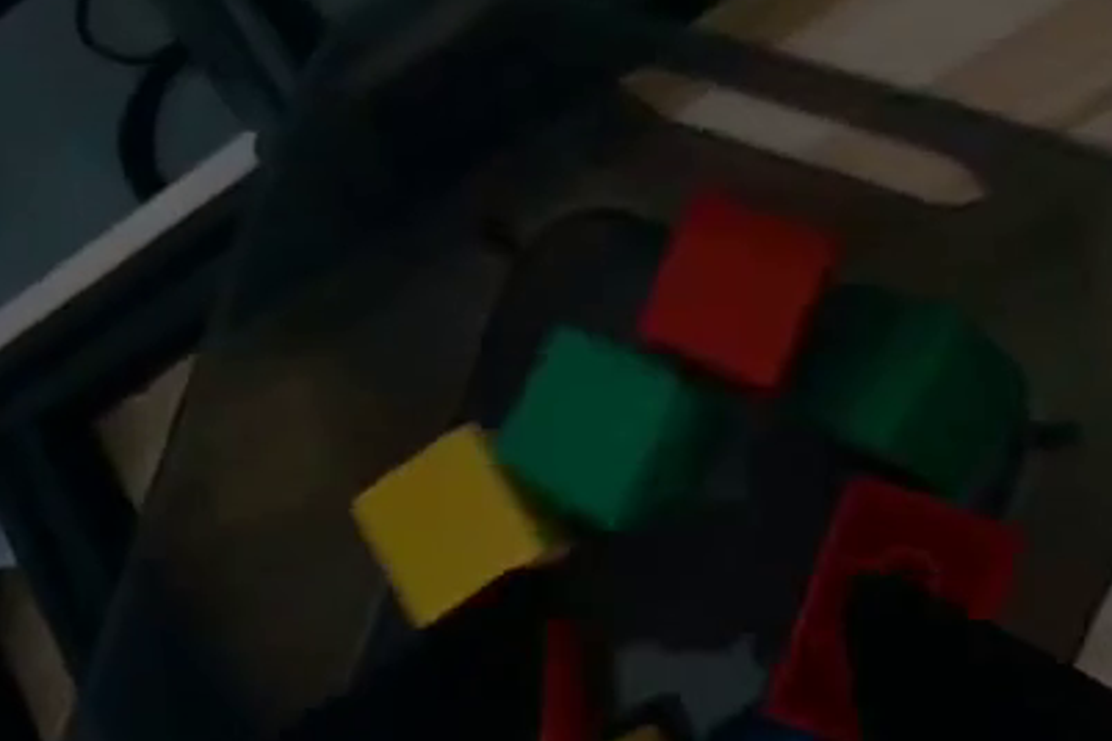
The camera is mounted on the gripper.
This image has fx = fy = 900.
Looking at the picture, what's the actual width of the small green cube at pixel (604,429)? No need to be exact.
4 centimeters
